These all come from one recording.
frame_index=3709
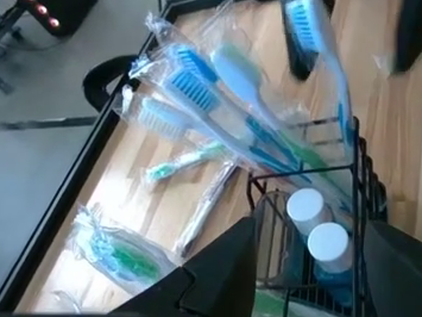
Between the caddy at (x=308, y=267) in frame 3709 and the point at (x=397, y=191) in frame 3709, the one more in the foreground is the caddy at (x=308, y=267) in frame 3709.
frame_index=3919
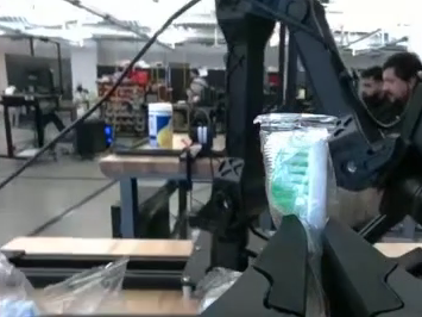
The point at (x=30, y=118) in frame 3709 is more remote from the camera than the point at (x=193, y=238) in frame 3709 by 2.66 meters.
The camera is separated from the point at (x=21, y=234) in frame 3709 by 2.30 meters.
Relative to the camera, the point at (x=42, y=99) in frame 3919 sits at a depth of 5.13 meters.
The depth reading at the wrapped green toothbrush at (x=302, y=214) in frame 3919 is 0.10 meters.
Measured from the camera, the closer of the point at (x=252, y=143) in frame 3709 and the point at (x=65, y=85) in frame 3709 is the point at (x=252, y=143) in frame 3709.
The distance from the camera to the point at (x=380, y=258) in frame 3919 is 0.07 meters.
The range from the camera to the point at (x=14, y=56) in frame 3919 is 5.11 meters.
